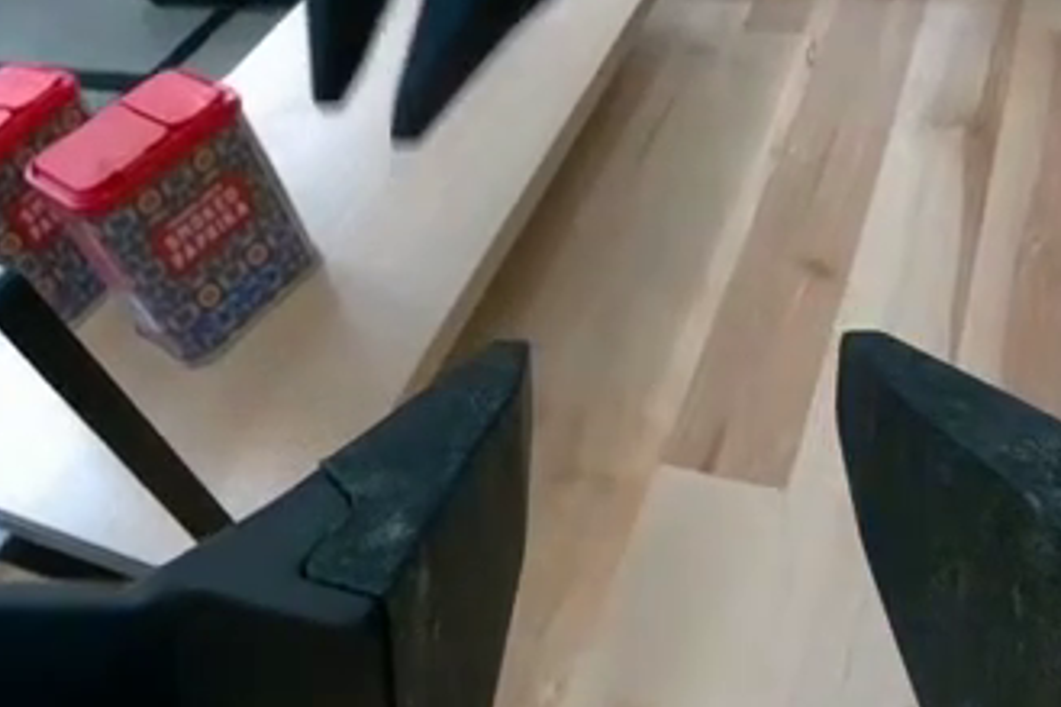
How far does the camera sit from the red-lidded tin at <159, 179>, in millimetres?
About 336 mm.

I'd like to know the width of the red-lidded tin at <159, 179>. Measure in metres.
About 0.06 m.

